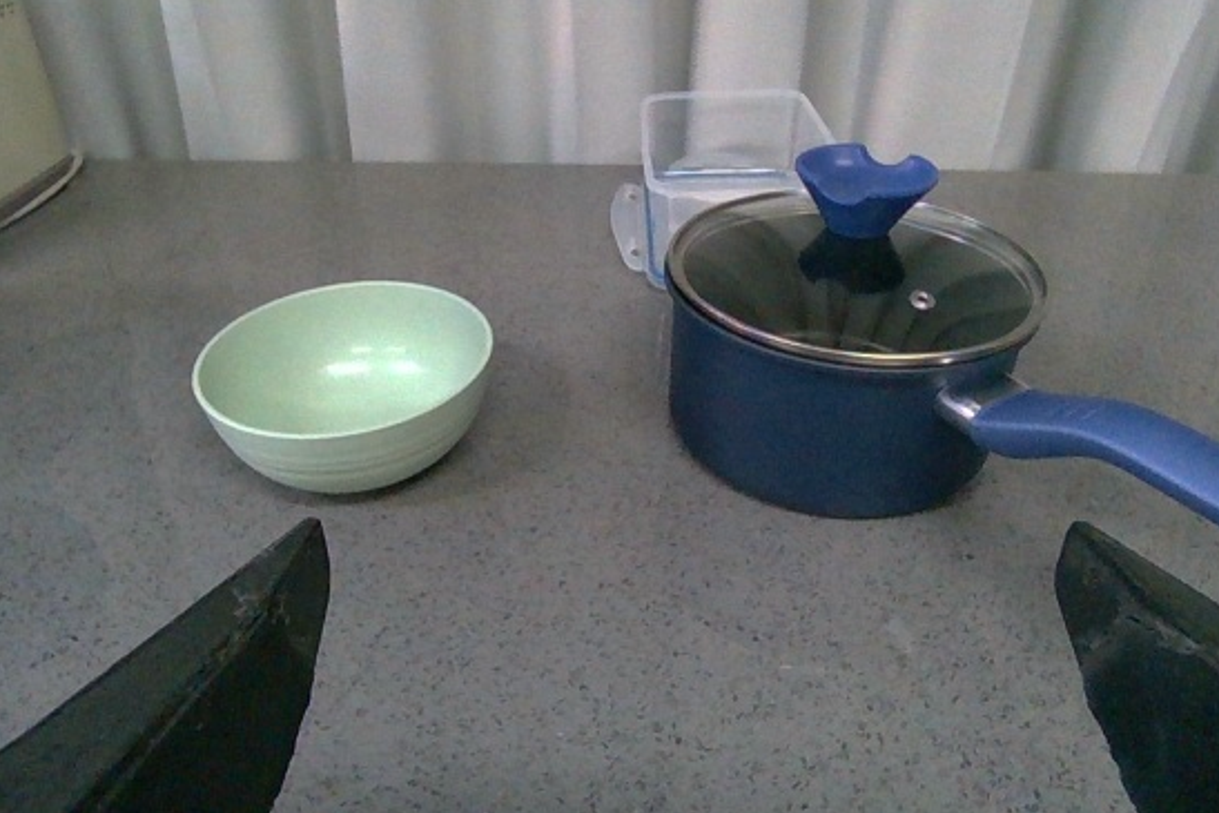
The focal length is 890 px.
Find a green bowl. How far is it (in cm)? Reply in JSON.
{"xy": [342, 388], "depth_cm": 46.1}
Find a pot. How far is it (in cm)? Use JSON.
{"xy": [796, 399], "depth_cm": 36.1}
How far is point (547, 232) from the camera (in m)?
0.66
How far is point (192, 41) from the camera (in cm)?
74.0
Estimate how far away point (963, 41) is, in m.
0.72
